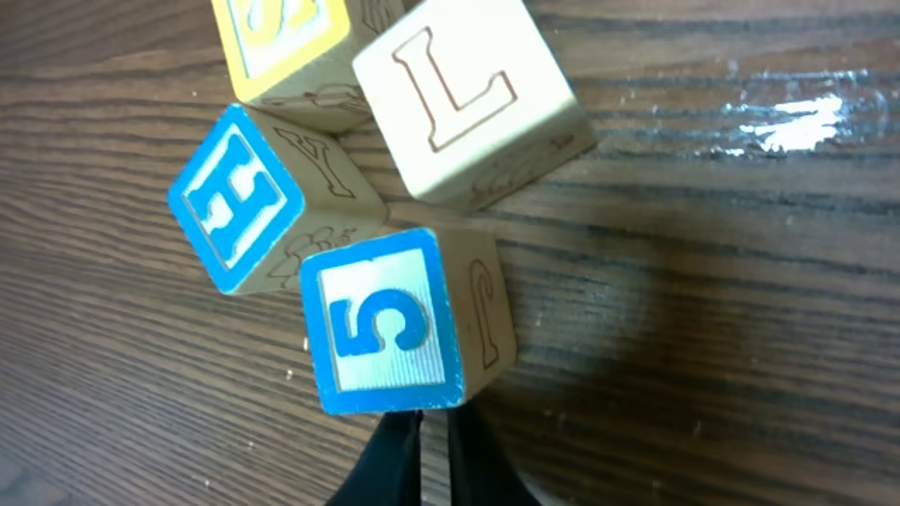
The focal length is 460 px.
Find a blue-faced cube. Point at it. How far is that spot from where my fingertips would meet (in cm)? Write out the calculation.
Where the fingertips would meet: pixel (445, 418), depth ≈ 9.5 cm
Blue-faced cube: pixel (273, 197), depth ≈ 9.0 cm
Forward = object depth - fingertip depth = 9.0 - 9.5 = -0.5 cm
Right of the fingertips ≈ -3.4 cm
Down from the fingertips ≈ -4.5 cm
Straight-line distance = √(forward² + right² + down²) = √((-0.5)² + (-3.4)² + (-4.5)²) = 5.7 cm
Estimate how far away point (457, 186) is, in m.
0.080
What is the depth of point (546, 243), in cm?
9.8
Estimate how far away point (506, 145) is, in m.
0.072
